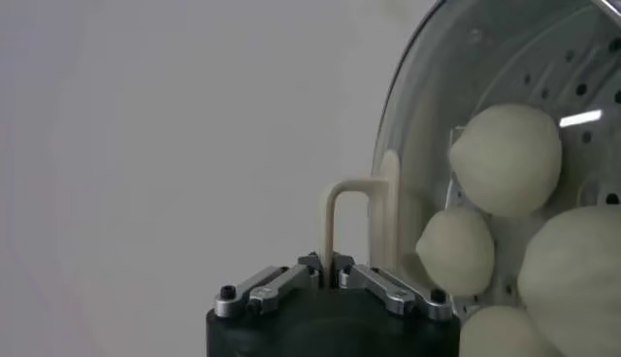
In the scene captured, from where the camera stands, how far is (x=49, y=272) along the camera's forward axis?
20.16 inches

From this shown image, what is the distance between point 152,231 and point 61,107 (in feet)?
0.84

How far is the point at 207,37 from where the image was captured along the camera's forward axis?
1.737 feet

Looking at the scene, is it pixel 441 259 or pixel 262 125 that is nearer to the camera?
pixel 441 259

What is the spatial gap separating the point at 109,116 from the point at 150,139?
0.263 feet

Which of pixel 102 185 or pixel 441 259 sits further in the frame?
pixel 102 185

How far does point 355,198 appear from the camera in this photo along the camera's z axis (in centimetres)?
53.0

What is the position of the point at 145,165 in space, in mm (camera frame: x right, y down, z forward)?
(-274, -24, 521)

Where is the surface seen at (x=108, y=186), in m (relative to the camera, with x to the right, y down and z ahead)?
(-0.335, 0.011, 0.520)

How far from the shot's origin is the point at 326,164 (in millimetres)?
526

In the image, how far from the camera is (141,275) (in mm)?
510

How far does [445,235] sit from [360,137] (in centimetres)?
29.2

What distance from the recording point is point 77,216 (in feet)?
1.70

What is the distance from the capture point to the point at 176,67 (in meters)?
0.53

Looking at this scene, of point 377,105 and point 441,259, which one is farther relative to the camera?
point 377,105

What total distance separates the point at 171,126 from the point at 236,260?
0.797ft

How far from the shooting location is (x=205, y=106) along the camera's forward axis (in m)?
0.52

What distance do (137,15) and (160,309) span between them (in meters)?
0.49

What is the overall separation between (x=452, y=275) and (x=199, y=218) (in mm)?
393

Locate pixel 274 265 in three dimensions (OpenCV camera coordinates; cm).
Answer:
(-6.1, 13.8, 51.5)

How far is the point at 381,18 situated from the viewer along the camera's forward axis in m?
0.54
